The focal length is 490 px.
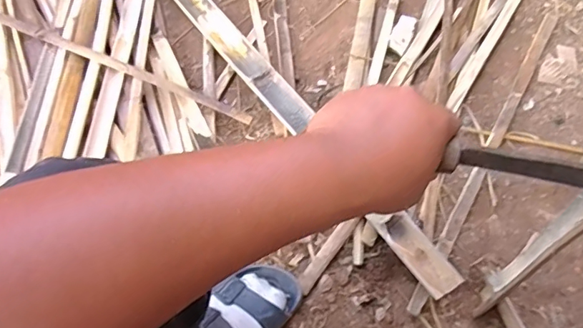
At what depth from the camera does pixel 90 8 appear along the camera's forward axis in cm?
97.7

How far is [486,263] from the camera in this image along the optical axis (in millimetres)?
797

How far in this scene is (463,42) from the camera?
996mm

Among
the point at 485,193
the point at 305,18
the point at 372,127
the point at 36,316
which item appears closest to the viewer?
the point at 36,316

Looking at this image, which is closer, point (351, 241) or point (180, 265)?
point (180, 265)

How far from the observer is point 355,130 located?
0.31 m

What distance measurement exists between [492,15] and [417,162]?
0.88 m

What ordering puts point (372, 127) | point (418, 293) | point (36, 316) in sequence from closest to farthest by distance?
point (36, 316), point (372, 127), point (418, 293)

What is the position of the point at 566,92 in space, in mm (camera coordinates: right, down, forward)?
(556, -143, 963)

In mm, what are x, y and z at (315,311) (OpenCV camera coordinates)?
(37, 216, 736)

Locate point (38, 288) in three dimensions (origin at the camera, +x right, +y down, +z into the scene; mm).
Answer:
(-113, 55, 231)

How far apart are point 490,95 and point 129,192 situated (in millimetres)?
864

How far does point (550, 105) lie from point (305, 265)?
0.59 meters

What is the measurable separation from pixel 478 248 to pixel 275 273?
13.32 inches

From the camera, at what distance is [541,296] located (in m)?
0.78

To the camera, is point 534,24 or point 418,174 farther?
point 534,24

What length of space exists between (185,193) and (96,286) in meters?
0.06

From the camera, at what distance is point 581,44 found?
102.2 centimetres

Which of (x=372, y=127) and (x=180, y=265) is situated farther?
(x=372, y=127)

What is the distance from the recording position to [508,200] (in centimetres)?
85.5

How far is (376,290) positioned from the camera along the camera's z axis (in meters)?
0.77

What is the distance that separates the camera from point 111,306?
0.25 m

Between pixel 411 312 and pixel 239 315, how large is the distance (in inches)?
10.13
